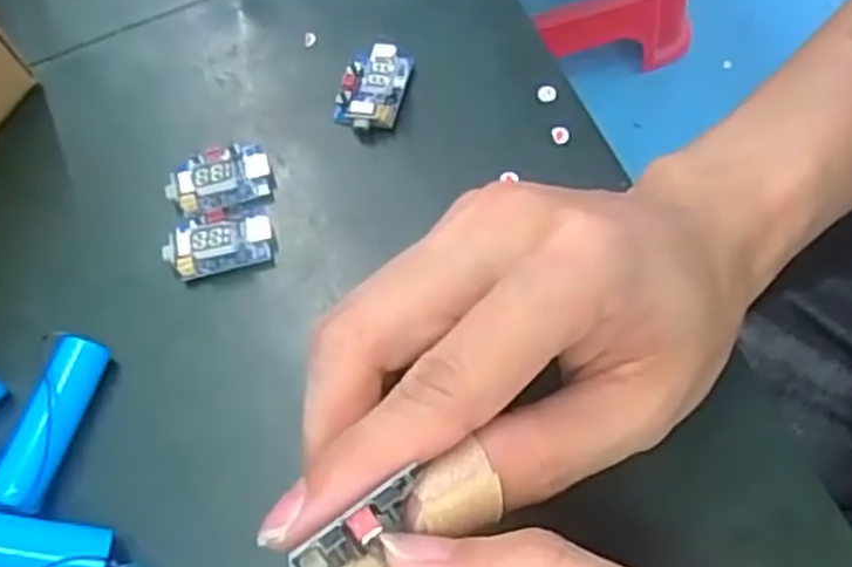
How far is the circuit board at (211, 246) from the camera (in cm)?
27.4
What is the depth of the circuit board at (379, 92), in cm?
29.5
